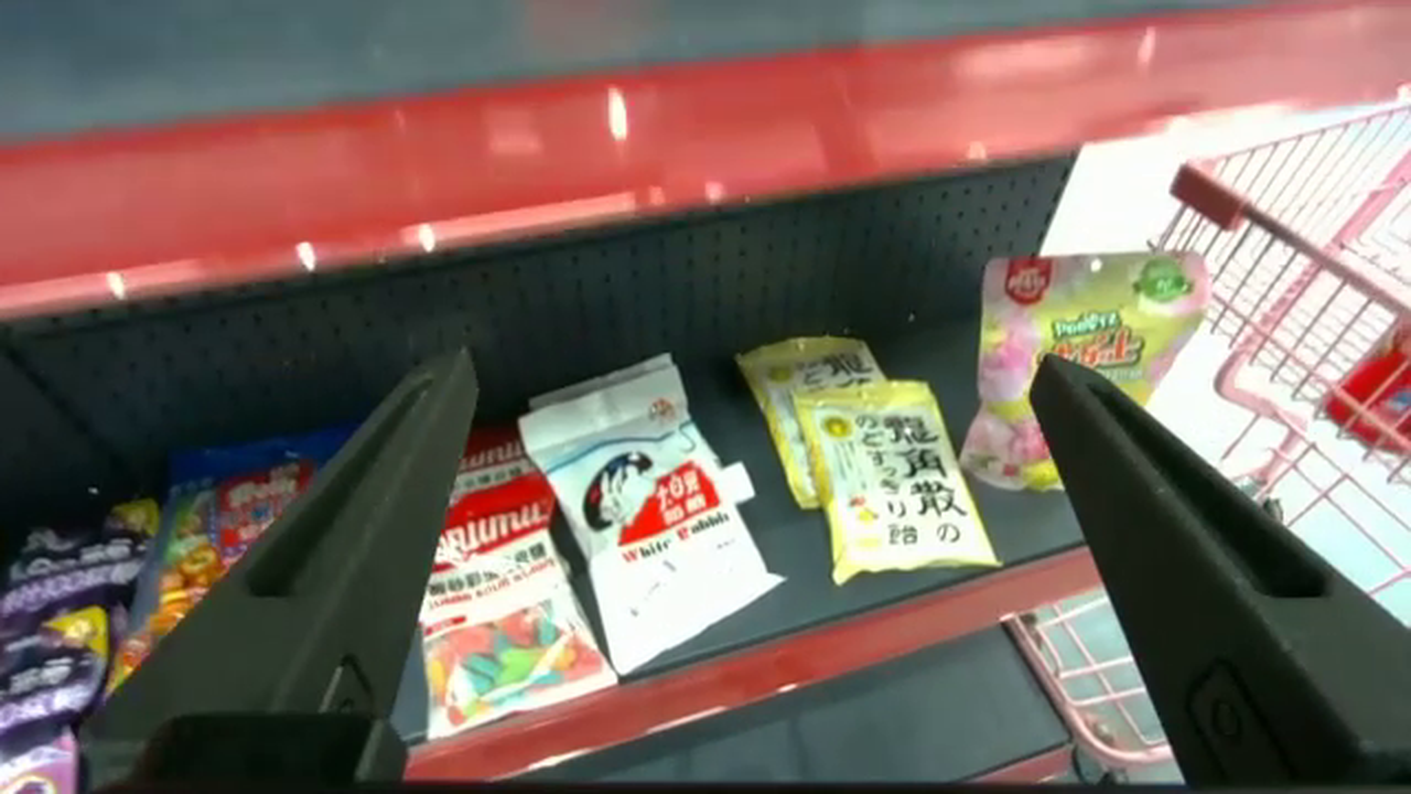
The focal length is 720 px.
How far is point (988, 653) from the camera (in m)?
0.95
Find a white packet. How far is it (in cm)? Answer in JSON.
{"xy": [614, 442], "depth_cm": 59.2}
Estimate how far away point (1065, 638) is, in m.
1.01
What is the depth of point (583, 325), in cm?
64.6
